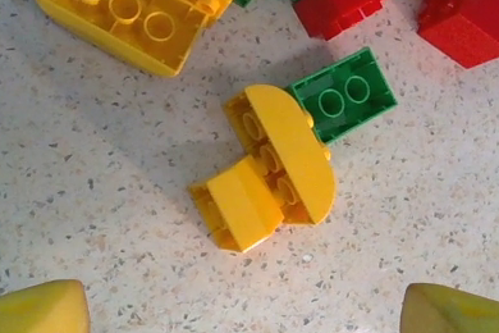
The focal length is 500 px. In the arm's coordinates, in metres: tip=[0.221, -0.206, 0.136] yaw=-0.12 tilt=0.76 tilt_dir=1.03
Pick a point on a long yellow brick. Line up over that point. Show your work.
Long yellow brick: pixel (119, 10)
Where the gripper would land: (136, 266)
Offset right in the picture ≈ -0.015 m
Offset up in the picture ≈ 0.104 m
Picture right, in the arm's axes = (cos(yaw), sin(yaw)) = (cos(-0.12), sin(-0.12)) = (0.993, -0.120)
Picture up, in the arm's axes = (-sin(yaw), cos(yaw)) = (0.120, 0.993)
Move = offset right × picture right + offset up × picture up = -0.015 × (0.993, -0.120) + 0.104 × (0.120, 0.993) = (-0.002, 0.105) m
Target = tip + move = (0.221, -0.206) + (-0.002, 0.105) = (0.219, -0.101) m
Distance to move = √((-0.002)² + 0.105²) = 0.105 m
Lined up before the move (within 0.02 m)? 0.105 ≥ 0.02, so no
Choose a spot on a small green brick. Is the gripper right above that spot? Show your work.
Small green brick: pixel (342, 91)
Where the gripper would land: (136, 266)
Offset right in the picture ≈ 0.087 m
Offset up in the picture ≈ 0.078 m
Picture right, in the arm's axes = (cos(yaw), sin(yaw)) = (cos(-0.12), sin(-0.12)) = (0.993, -0.120)
Picture up, in the arm's axes = (-sin(yaw), cos(yaw)) = (0.120, 0.993)
Move = offset right × picture right + offset up × picture up = 0.087 × (0.993, -0.120) + 0.078 × (0.120, 0.993) = (0.096, 0.067) m
Target = tip + move = (0.221, -0.206) + (0.096, 0.067) = (0.317, -0.139) m
Distance to move = √(0.096² + 0.067²) = 0.117 m
Lined up (within 0.02 m)? 0.117 ≥ 0.02, so no
